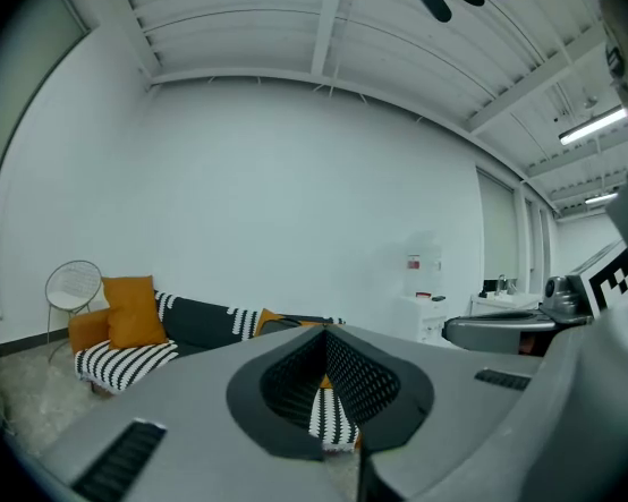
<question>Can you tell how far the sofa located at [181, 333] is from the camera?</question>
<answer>100.7 cm</answer>
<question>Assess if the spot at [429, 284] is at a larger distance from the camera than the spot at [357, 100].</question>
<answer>Nope</answer>
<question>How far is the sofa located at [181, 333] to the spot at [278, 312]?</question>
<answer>71.8 cm</answer>
